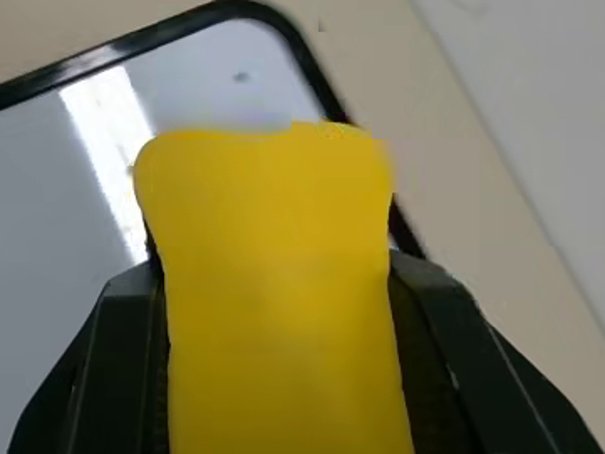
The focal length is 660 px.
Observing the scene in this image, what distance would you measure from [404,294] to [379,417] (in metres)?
0.015

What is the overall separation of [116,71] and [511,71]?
0.085 meters

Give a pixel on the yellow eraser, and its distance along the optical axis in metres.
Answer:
(282,386), 0.080 metres

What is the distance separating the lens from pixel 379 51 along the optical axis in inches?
5.50

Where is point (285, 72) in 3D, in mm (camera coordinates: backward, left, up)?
(-126, 3, 29)

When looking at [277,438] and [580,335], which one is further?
[580,335]

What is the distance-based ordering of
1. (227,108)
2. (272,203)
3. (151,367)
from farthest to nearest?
1. (227,108)
2. (272,203)
3. (151,367)

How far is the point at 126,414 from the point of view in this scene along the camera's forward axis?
6.3cm

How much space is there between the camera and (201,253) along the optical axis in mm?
87

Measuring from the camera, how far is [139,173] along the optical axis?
0.091 meters

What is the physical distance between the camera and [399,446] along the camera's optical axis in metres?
0.079

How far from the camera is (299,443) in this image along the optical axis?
0.077 metres

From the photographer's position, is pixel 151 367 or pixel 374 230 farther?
pixel 374 230

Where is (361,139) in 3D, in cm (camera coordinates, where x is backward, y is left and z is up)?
(-10.0, -0.8, 1.3)

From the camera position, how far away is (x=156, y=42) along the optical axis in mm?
120

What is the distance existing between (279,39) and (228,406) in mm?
75

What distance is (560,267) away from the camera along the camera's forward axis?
144 millimetres

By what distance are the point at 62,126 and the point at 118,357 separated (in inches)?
2.28
